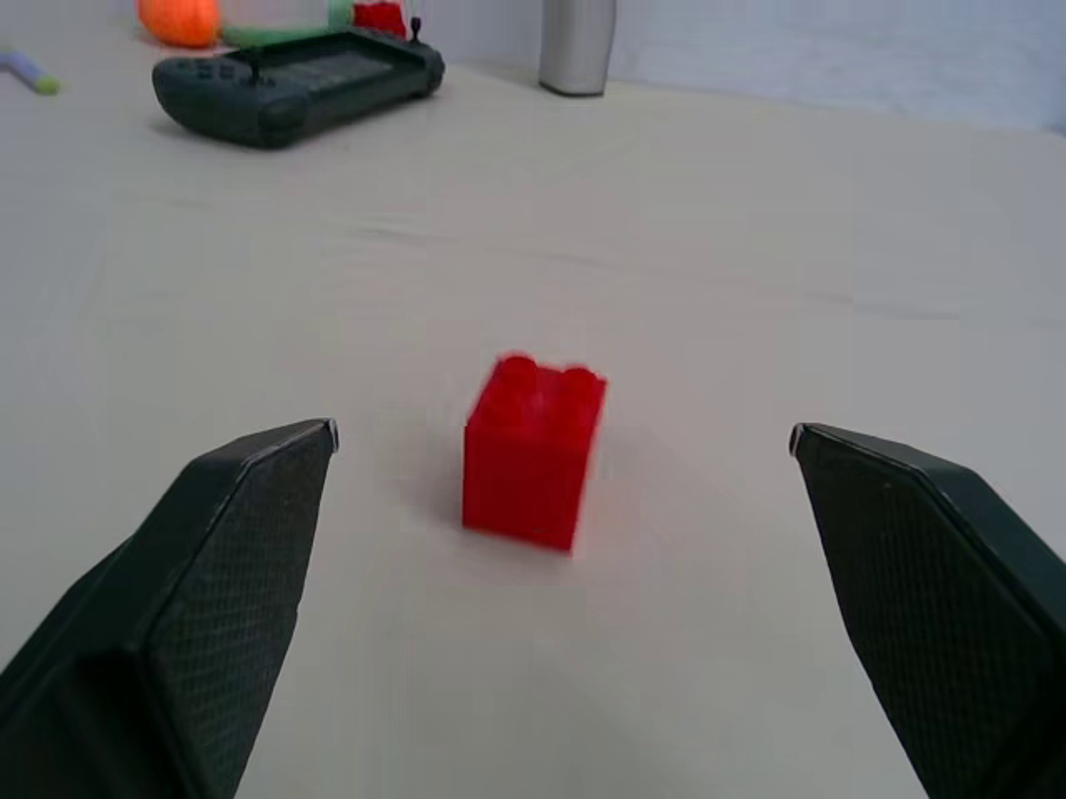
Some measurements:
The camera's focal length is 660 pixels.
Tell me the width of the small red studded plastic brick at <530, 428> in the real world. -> The real width of the small red studded plastic brick at <530, 428> is roughly 30 mm.
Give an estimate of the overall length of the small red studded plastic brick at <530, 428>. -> The longest measurement of the small red studded plastic brick at <530, 428> is around 46 mm.
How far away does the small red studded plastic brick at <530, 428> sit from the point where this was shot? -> The small red studded plastic brick at <530, 428> lies at roughly 160 mm from the camera.
